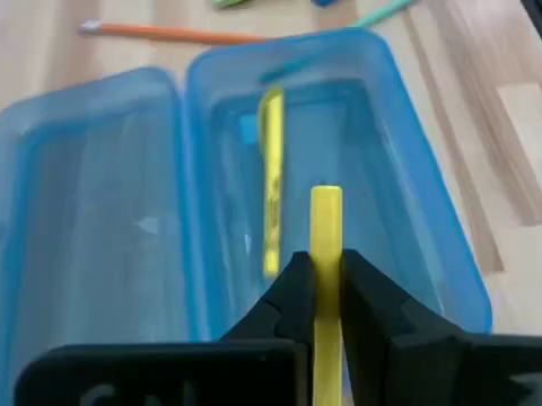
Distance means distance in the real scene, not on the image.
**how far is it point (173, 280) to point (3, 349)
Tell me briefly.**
I'd say 10.2cm.

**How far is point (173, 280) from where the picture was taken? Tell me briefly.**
Maybe 22.4cm.

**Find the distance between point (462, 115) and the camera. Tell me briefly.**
Around 25.3cm.

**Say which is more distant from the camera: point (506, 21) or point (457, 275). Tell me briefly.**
Point (506, 21) is the more distant one.

